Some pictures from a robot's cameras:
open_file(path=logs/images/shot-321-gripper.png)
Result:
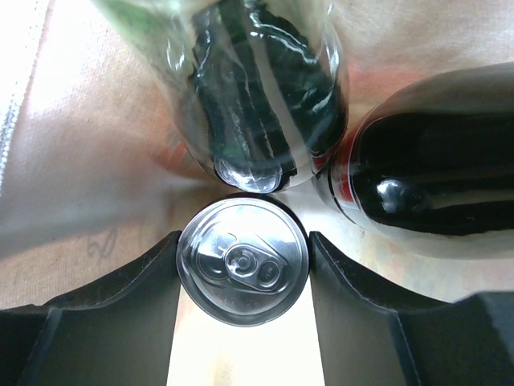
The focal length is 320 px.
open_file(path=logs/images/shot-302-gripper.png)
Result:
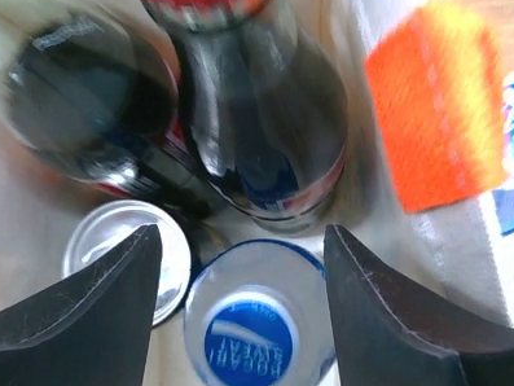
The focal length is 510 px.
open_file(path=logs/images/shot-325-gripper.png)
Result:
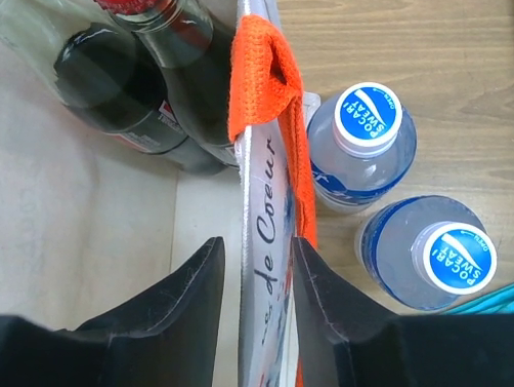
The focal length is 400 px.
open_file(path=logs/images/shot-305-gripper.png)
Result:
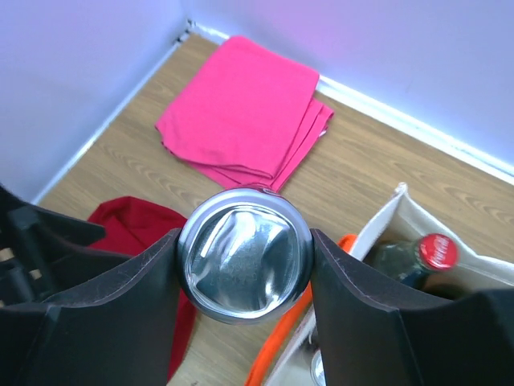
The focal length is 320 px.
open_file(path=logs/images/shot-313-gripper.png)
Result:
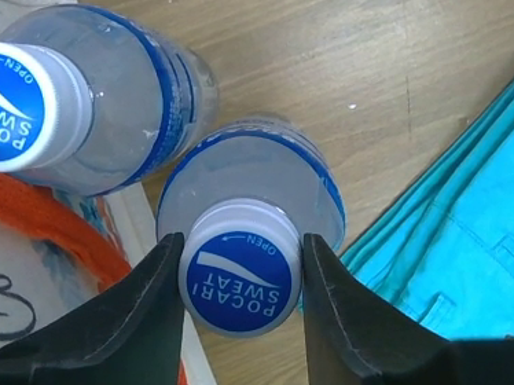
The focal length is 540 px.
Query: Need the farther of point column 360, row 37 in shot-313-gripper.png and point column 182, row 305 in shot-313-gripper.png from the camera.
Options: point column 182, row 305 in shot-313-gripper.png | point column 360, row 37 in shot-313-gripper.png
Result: point column 360, row 37 in shot-313-gripper.png
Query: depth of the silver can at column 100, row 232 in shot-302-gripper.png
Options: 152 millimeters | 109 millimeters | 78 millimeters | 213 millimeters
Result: 213 millimeters
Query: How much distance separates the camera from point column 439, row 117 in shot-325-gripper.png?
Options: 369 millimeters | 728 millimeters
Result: 369 millimeters
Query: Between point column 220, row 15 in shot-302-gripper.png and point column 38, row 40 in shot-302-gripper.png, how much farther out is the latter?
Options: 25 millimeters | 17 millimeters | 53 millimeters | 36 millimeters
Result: 53 millimeters
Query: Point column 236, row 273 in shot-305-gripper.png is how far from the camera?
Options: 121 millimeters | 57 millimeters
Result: 121 millimeters
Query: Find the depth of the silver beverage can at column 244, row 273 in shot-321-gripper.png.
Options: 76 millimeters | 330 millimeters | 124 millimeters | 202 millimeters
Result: 124 millimeters
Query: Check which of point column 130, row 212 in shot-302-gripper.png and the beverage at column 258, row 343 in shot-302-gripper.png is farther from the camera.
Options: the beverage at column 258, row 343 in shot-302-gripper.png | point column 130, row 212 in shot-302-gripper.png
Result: point column 130, row 212 in shot-302-gripper.png
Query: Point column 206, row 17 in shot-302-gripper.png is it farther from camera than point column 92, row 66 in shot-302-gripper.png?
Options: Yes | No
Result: No
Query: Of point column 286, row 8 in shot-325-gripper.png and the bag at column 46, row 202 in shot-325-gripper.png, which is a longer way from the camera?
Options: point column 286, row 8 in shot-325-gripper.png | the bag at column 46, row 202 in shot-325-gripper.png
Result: point column 286, row 8 in shot-325-gripper.png
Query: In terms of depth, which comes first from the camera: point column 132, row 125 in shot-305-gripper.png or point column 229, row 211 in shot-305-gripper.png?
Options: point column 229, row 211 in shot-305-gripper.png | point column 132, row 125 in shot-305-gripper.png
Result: point column 229, row 211 in shot-305-gripper.png
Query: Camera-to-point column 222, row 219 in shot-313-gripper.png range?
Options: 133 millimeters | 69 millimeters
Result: 133 millimeters
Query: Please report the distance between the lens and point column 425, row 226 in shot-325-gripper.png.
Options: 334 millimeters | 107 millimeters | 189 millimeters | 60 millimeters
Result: 189 millimeters
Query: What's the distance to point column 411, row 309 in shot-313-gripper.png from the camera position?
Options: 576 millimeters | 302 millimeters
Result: 302 millimeters
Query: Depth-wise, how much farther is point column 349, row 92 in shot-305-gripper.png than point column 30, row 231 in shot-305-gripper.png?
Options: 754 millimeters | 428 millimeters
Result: 428 millimeters
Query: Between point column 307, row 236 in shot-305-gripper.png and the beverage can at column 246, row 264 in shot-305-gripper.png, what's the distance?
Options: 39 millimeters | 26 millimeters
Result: 26 millimeters
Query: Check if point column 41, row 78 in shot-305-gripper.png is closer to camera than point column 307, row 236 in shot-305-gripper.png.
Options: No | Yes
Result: No
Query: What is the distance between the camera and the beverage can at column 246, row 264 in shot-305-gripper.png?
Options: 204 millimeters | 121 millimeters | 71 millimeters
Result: 121 millimeters
